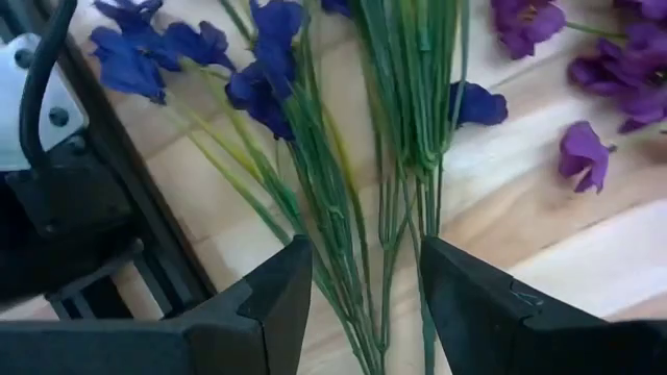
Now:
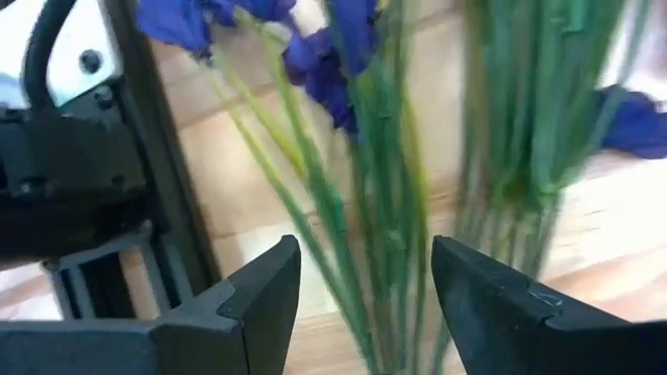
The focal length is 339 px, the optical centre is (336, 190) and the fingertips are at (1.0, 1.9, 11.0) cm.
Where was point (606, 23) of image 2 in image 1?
[443, 43]
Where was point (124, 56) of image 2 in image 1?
[87, 108]
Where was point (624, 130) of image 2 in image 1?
[471, 109]
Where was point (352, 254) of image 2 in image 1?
[307, 230]
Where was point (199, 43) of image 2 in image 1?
[154, 89]
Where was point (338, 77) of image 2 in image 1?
[272, 100]
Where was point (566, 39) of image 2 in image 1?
[422, 55]
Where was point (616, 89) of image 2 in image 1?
[462, 82]
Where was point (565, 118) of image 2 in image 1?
[433, 107]
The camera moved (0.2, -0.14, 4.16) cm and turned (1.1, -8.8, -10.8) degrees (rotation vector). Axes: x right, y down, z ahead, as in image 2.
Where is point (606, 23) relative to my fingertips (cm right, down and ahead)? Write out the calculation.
Match in image 1: (443, 43)
Lens distortion: small
With the camera's turn undone = (443, 43) rotated by (-1.1, 8.8, 10.8) degrees = (530, 70)
Parallax in x = 530 - 606 = -76 px
Pixels from centre = 530 - 336 = 194 px
Depth = (focal length · move right - pixels from centre · move ahead) / parallax = (339 · 0.2 - 194 · 4.16) / (-76) = (67.8 - 807.04) / (-76) = -739.24 / (-76) = 9.7 cm
Right of the camera ≈ 7.9 cm
Down from the camera ≈ -4.9 cm
Offset = (right, down, depth) - fingertips = (7.9, -4.9, 9.7) - (1.0, 1.9, 11.0) = (6.9, -6.8, -1.3) cm
Between the fingers? no
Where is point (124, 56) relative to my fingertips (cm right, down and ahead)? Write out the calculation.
Match in image 1: (87, 108)
Lens distortion: small
With the camera's turn undone = (87, 108) rotated by (-1.1, 8.8, 10.8) degrees = (177, 85)
Parallax in x = 177 - 124 = 53 px
Pixels from centre = 177 - 336 = -159 px
Depth = (focal length · move right - pixels from centre · move ahead) / parallax = (339 · 0.2 - (-159) · 4.16) / 53 = (67.8 - (-661.44)) / 53 = 729.24 / 53 = 13.8 cm
Right of the camera ≈ -8.8 cm
Down from the camera ≈ -5.5 cm
Offset = (right, down, depth) - fingertips = (-8.8, -5.5, 13.8) - (1.0, 1.9, 11.0) = (-9.8, -7.4, 2.8) cm
Between the fingers? no
